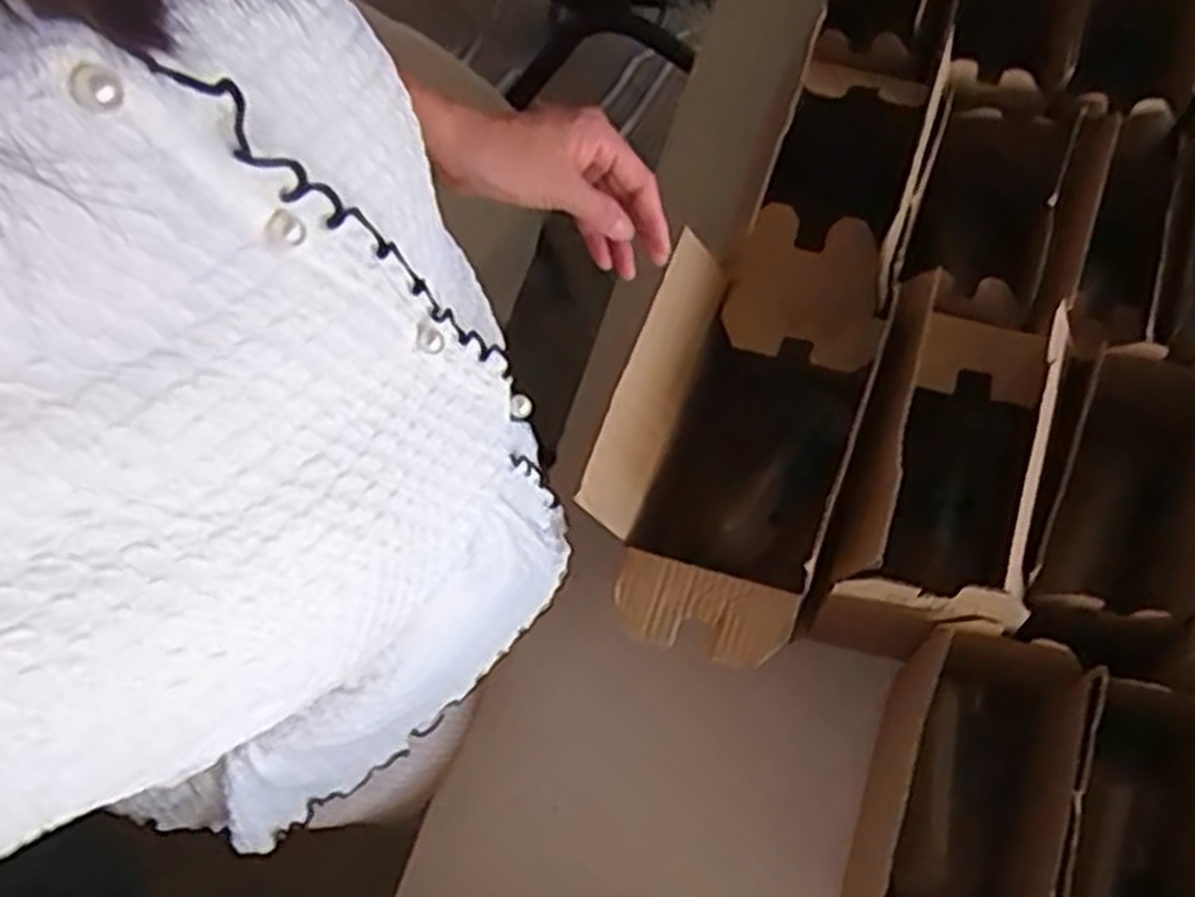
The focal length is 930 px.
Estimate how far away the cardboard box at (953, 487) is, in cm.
69.6
